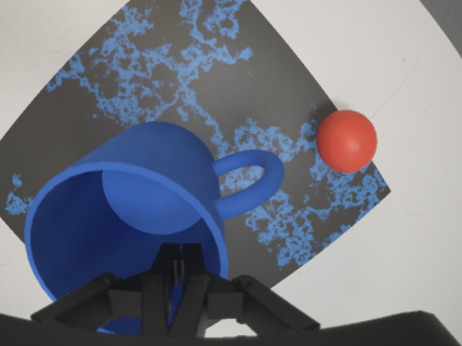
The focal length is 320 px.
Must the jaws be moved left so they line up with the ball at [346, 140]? nope
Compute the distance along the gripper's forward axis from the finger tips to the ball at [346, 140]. Around 63 mm forward.
